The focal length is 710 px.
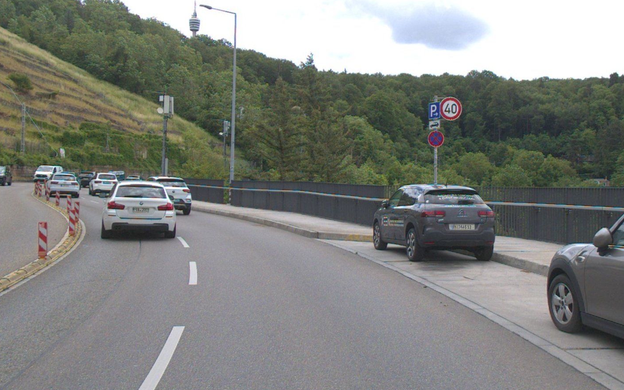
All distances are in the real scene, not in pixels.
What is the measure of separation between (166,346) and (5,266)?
737cm

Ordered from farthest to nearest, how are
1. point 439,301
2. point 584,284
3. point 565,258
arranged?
1. point 439,301
2. point 565,258
3. point 584,284

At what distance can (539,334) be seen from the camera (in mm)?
7301

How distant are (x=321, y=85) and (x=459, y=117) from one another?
26058 mm

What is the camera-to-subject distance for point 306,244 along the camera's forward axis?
58.2 feet

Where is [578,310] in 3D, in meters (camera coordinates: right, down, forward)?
(2.79, 1.15, 7.36)

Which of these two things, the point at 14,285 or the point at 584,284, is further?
the point at 14,285

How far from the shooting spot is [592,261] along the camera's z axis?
6.99 metres

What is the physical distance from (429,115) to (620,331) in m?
12.5

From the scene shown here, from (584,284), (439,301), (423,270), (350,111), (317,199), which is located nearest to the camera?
(584,284)

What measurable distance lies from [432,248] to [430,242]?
3.31 ft

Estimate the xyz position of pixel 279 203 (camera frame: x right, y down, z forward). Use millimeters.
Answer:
(-1485, 344, 32648)

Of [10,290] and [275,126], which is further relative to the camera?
[275,126]

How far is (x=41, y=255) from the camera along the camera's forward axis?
14.6 meters

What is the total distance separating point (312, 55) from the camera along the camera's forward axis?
47.5m

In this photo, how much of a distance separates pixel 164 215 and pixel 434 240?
7.13 m

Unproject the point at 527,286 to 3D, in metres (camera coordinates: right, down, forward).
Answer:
(3.25, 1.32, 10.67)

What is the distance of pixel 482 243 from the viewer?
46.3 feet

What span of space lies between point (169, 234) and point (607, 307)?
44.4 ft

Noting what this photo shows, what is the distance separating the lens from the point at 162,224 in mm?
17546

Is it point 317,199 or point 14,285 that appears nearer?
point 14,285

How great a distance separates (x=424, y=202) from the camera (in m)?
14.1

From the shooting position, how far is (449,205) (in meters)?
13.8
